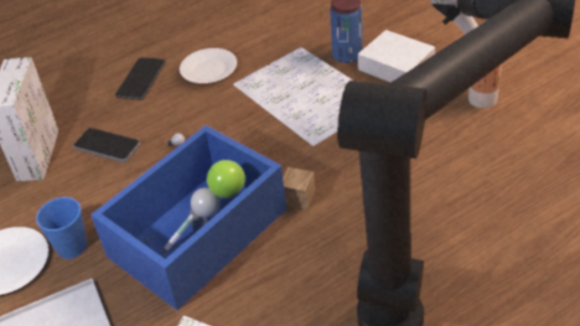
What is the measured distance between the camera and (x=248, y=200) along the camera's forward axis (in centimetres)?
137.3

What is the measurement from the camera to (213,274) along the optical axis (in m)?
1.385

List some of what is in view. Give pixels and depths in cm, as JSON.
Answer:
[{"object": "phone", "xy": [107, 144], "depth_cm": 166.5}, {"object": "plate", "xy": [208, 65], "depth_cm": 185.6}, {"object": "box", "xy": [393, 56], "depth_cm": 174.7}]

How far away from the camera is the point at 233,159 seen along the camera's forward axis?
1491 mm

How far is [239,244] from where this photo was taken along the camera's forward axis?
141.3cm

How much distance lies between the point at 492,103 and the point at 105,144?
0.847m

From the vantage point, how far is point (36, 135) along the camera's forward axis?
158.1cm

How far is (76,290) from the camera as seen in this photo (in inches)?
54.49

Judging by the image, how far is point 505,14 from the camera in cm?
110.7

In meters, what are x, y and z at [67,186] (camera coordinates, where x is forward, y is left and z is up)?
(1.589, 0.474, -0.051)

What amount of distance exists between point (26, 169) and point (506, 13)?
1.021 metres

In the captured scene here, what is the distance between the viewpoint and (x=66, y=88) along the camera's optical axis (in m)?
1.842

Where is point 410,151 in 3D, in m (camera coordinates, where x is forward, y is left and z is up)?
(0.876, -0.136, 0.013)
